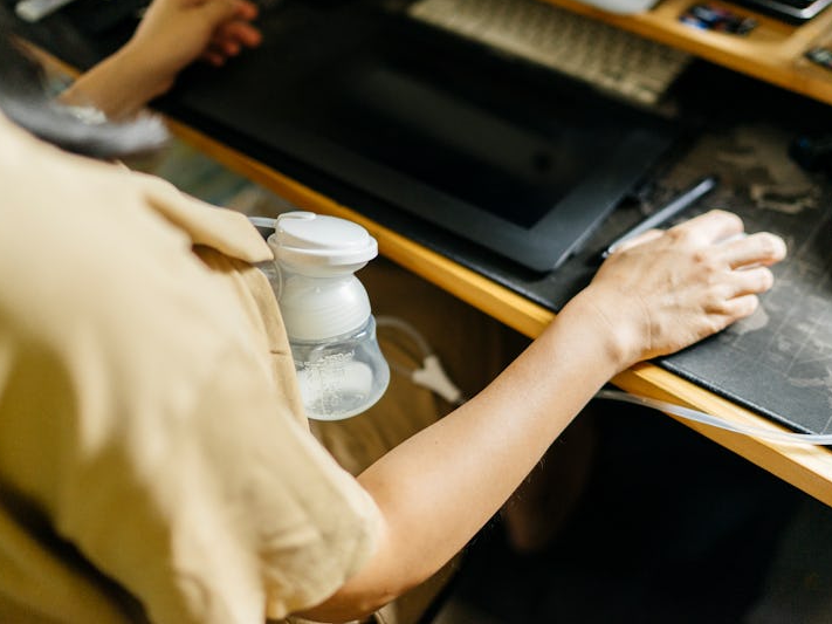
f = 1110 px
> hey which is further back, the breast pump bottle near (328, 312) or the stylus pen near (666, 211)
The stylus pen.
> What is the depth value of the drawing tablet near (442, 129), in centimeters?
94.6 centimeters.
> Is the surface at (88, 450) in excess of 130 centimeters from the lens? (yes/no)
No.
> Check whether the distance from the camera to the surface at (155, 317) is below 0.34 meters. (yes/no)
No.
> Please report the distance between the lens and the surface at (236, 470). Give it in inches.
21.6 inches.
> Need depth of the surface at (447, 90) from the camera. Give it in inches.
38.3 inches.
